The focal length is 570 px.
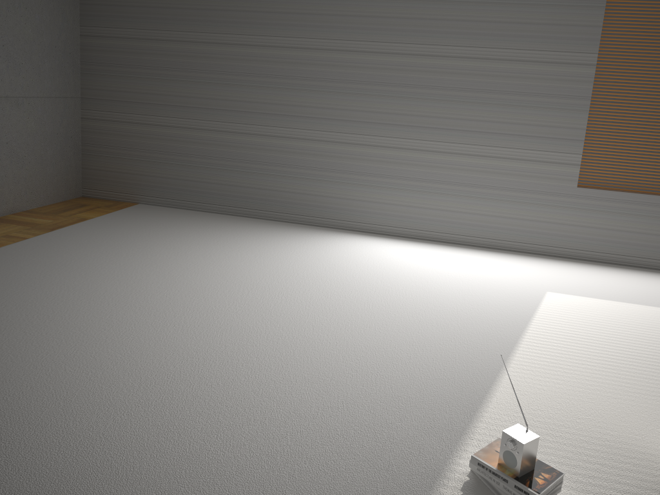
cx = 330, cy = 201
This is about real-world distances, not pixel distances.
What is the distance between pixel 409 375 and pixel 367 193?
2897 millimetres

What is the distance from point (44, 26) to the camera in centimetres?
551

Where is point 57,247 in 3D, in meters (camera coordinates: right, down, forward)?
(-2.14, 0.36, 4.46)

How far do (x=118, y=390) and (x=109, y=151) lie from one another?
418cm

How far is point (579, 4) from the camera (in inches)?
191

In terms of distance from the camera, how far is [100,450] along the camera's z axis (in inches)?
82.9

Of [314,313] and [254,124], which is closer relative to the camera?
[314,313]

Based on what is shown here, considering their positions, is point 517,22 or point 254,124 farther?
point 254,124

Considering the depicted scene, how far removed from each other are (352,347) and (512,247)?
2760 millimetres

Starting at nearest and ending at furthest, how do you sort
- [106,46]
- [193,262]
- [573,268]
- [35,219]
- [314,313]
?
1. [314,313]
2. [193,262]
3. [573,268]
4. [35,219]
5. [106,46]

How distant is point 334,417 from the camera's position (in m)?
2.43

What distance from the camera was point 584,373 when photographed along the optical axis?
118 inches

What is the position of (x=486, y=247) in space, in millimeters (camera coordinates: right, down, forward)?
(1486, 435, 5395)

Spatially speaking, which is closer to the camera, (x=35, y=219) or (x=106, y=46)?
(x=35, y=219)

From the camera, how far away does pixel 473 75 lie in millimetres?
5158

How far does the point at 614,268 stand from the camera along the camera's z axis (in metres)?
5.03

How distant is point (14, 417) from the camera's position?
2.27 metres

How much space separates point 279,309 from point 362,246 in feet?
5.66

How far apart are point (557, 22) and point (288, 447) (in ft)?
14.0

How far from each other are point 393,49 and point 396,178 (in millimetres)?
1199

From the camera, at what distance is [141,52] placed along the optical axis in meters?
5.89

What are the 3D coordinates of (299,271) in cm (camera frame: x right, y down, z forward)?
(-23, 53, 431)

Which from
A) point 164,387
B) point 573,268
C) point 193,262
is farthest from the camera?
point 573,268
